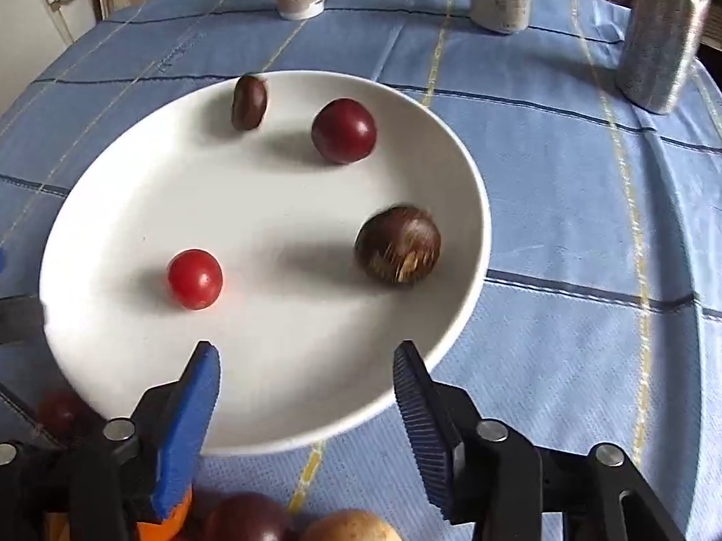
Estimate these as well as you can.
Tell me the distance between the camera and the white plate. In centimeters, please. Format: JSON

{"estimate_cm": 20.0}

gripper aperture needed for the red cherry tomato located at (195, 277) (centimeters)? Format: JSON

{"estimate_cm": 2.8}

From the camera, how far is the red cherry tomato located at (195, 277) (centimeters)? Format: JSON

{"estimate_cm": 19.9}

